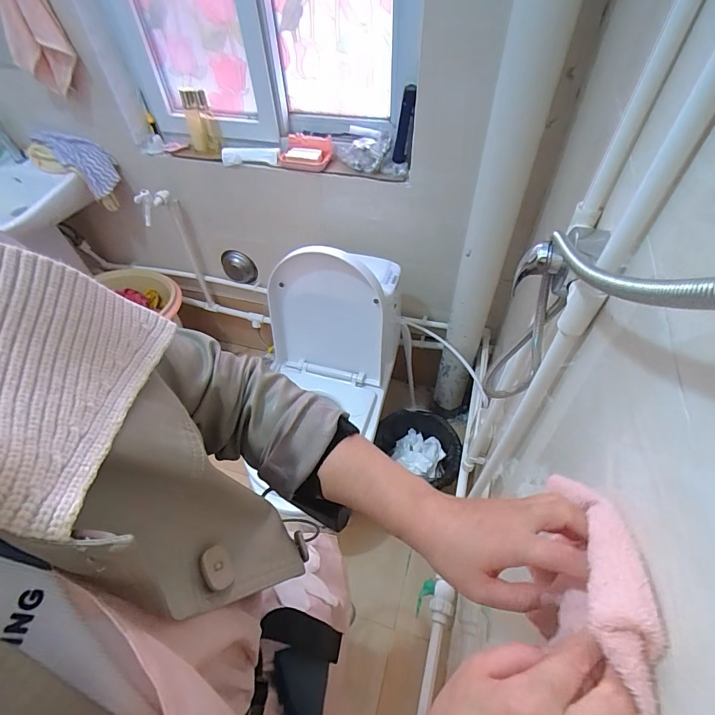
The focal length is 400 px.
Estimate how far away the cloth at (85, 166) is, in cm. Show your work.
Endpoints: (27, 148), (119, 204)
Physical size ≈ 34.0 cm
Size in pixels = √((119 − 27)² + (204 − 148)²) = 108 px
Depth = focal length × physical size / size in pixels = 400 × 34.0 / 108 = 125.9 cm
